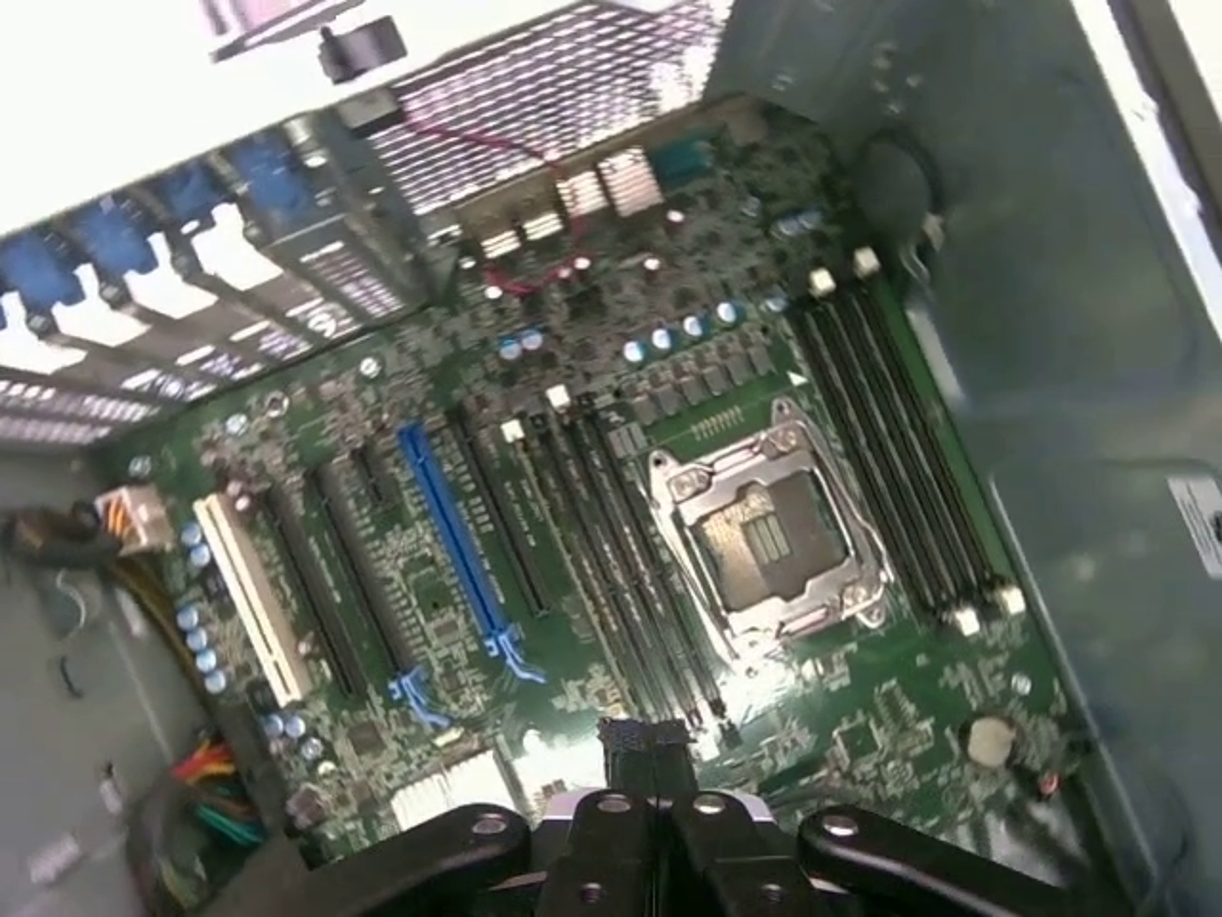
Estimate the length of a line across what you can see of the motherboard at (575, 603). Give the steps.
Physical size ~ 31.5 cm
Opposite edges: (257, 751), (951, 429)
Apparent size = sqrt((951 - 257)**2 + (751 - 429)**2) = 765 px
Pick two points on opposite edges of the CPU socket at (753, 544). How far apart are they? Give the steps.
Physical size ~ 7.7 cm
Opposite edges: (688, 578), (853, 493)
Apparent size = sqrt((853 - 688)**2 + (578 - 493)**2) = 186 px
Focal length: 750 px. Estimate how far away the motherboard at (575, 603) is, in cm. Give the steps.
Distance from the camera = focal length * physical size / apparent size = 750 * 31.5 / 765 = 30.9 cm
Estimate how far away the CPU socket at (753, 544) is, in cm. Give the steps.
Distance from the camera = focal length * physical size / apparent size = 750 * 7.7 / 186 = 31.0 cm
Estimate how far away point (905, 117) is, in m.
0.262
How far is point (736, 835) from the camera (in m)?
0.092
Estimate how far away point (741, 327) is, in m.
0.315
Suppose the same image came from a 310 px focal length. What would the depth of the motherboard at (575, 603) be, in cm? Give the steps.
Distance from the camera = focal length * physical size / apparent size = 310 * 31.5 / 765 = 12.8 cm
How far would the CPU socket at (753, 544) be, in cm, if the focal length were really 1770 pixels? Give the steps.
Distance from the camera = focal length * physical size / apparent size = 1770 * 7.7 / 186 = 73.3 cm
